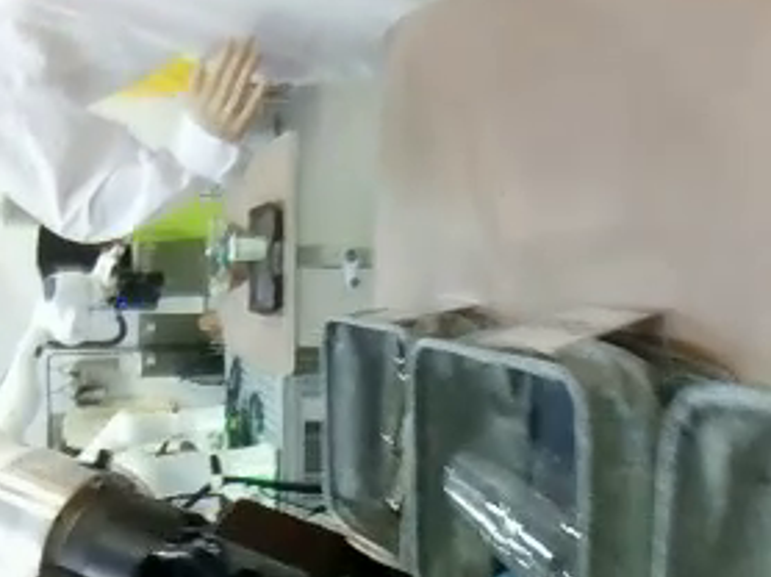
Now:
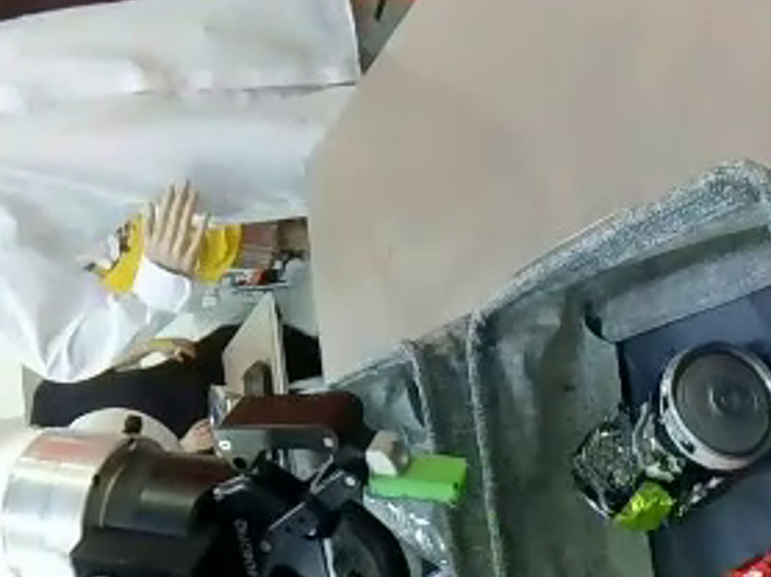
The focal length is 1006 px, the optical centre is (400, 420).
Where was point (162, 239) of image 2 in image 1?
[212, 98]
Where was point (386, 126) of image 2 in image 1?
[515, 36]
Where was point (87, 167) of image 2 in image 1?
[135, 8]
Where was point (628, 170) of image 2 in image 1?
out of view
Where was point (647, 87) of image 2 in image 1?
out of view
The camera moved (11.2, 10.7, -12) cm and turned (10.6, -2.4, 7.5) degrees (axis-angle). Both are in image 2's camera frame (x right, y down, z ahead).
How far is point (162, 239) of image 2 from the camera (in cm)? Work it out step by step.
Match in image 1: (212, 98)
Lens distortion: too large to triangulate
Depth by eye ~ 130.8 cm
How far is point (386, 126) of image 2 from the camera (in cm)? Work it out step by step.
Match in image 1: (515, 36)
Lens distortion: too large to triangulate
Depth by eye ~ 96.5 cm
